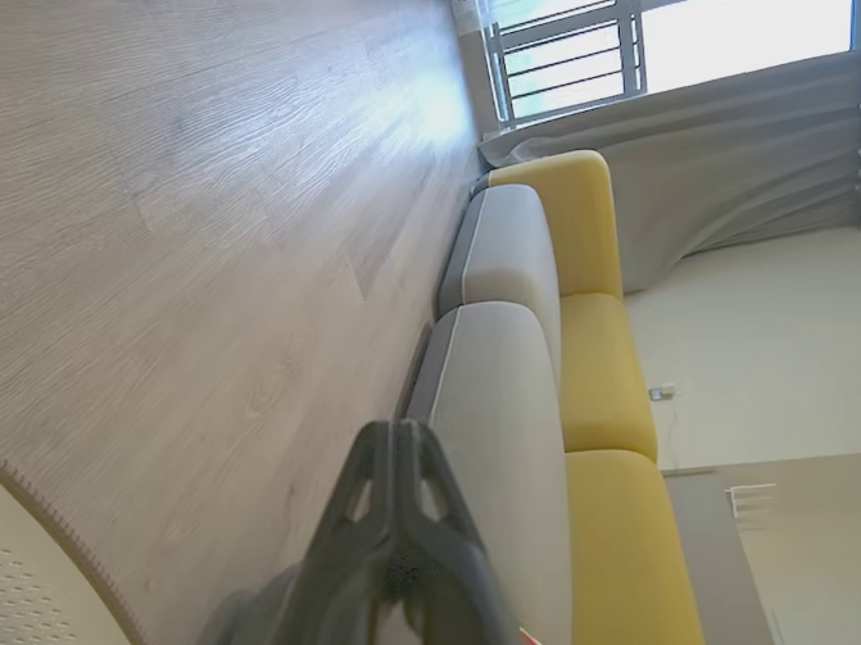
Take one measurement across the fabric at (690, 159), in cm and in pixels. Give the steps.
True size: about 91.1 cm
Edge pixels: (672, 90), (714, 248)
Size in pixels = sqrt((714 - 672)^2 + (248 - 90)^2) = 163 px
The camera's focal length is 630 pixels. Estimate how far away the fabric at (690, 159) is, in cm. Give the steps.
Distance from the camera = focal length * true size / size in pixels = 630 * 91.1 / 163 = 352.1 cm
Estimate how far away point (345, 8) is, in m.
1.65
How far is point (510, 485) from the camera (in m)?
1.21
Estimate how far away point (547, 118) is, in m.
3.58
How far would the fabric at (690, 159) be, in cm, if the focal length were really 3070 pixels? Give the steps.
Distance from the camera = focal length * true size / size in pixels = 3070 * 91.1 / 163 = 1715.8 cm
